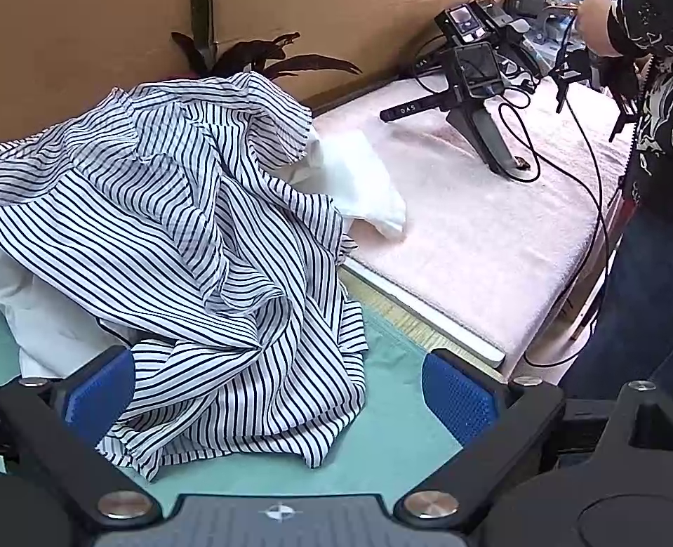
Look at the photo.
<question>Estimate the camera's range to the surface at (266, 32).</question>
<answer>Approximately 0.586 m.</answer>
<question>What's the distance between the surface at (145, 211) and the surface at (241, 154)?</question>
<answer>I'd say 0.096 m.</answer>
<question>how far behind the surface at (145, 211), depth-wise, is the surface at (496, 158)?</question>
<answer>I'd say 0.238 m.</answer>
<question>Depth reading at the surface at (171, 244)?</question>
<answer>Estimated at 0.393 m.</answer>
